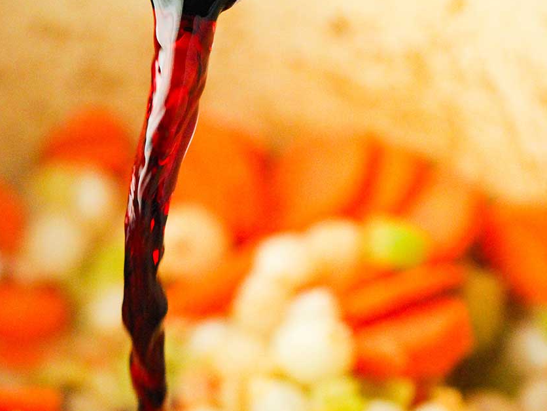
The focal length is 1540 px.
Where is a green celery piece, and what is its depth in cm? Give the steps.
Location: (395, 243)
Opposite edges: (364, 236), (427, 252)
Size in the image = √((427 − 364)² + (252 − 236)²) = 65 px
Real size ≈ 2.1 cm
Depth = focal length × real size ÷ size in the image = 1540 × 2.1 ÷ 65 = 49.8 cm
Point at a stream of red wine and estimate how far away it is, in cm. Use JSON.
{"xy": [150, 216], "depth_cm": 37.2}
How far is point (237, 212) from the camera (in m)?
0.527
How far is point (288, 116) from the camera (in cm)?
53.4
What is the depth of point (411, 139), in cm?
51.6
